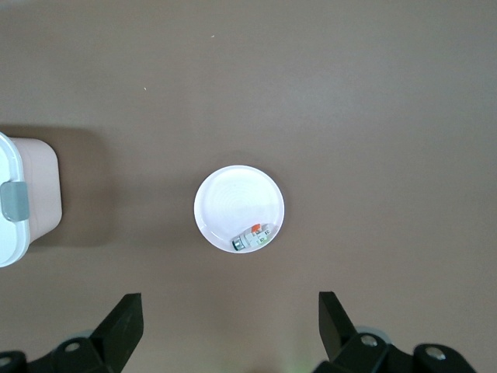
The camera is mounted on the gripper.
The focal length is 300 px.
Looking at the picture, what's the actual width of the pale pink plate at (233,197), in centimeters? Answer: 18.5 cm.
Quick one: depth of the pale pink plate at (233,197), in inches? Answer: 24.6 in.
